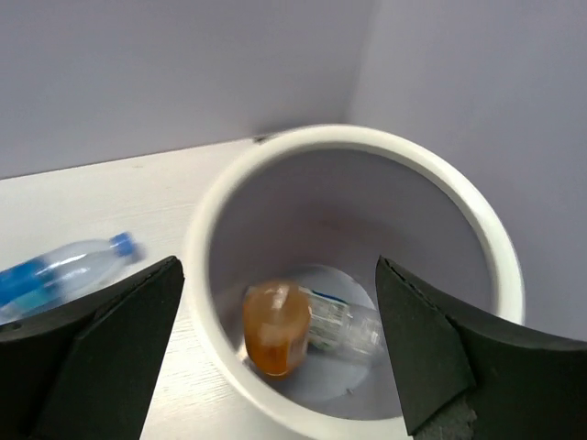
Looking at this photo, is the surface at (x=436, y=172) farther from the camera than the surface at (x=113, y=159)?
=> no
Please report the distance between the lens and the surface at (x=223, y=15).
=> around 44.7 cm
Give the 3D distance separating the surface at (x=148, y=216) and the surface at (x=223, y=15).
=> around 31.7 cm
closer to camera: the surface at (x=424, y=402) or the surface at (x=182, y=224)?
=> the surface at (x=424, y=402)
